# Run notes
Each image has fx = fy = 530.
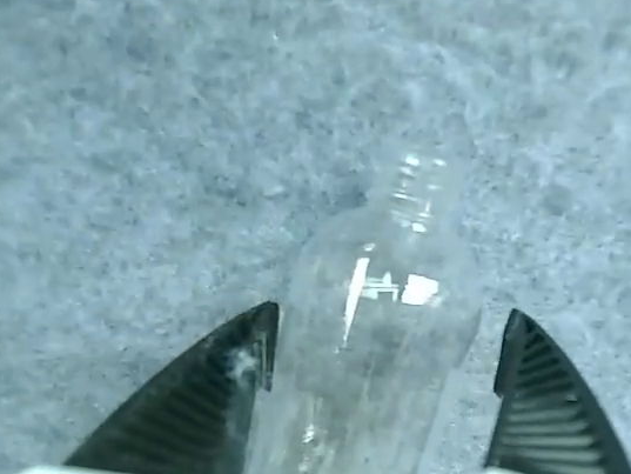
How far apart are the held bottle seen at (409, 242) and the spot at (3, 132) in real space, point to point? The actual distance between the held bottle seen at (409, 242) and the spot at (3, 132) is close to 9.9 centimetres.
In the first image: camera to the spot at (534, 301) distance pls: The spot at (534, 301) appears at a camera distance of 14.1 centimetres.
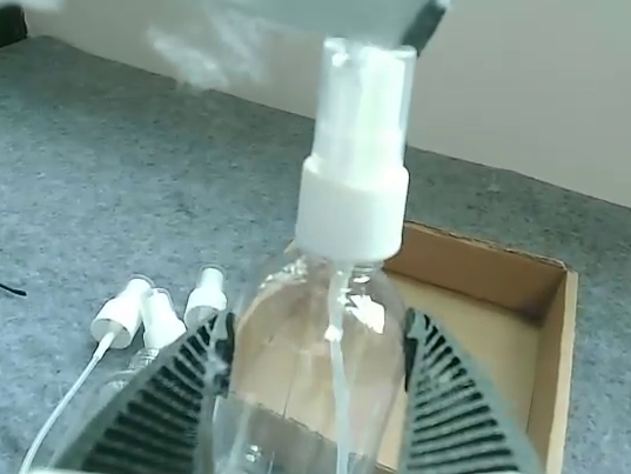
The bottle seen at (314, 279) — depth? The bottle seen at (314, 279) sits 11.8 centimetres from the camera.
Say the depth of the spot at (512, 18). The spot at (512, 18) lies at roughly 39.7 centimetres from the camera.
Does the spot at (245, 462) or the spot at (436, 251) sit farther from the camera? Of the spot at (245, 462) and the spot at (436, 251), the camera is farther from the spot at (436, 251).
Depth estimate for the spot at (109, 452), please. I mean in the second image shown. The spot at (109, 452) has a depth from the camera of 8.0 centimetres.
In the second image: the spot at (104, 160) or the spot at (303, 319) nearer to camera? Checking the spot at (104, 160) against the spot at (303, 319), the one with less depth is the spot at (303, 319).
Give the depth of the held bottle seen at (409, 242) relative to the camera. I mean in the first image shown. The camera's distance to the held bottle seen at (409, 242) comes out to 12.9 centimetres.
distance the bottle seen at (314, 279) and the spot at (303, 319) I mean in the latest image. The distance of the bottle seen at (314, 279) from the spot at (303, 319) is about 0.9 centimetres.
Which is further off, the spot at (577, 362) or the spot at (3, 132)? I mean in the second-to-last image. Comparing the spot at (3, 132) and the spot at (577, 362), the more distant object is the spot at (577, 362).
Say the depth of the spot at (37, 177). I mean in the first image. The spot at (37, 177) has a depth from the camera of 12.8 centimetres.
